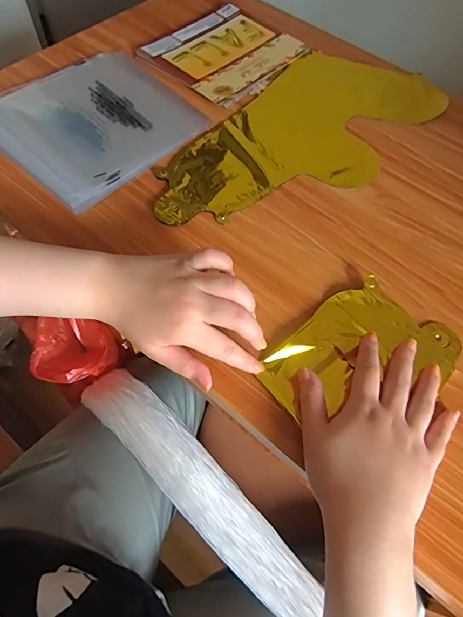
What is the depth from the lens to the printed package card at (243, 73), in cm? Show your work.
Edge pixels: (206, 98), (303, 42)
Actual size across the view: about 15.7 cm
Apparent size = sqrt((303 - 206)^2 + (98 - 42)^2) = 112 px
Focal length: about 400 px
Depth = focal length * actual size / apparent size = 400 * 15.7 / 112 = 56.1 cm
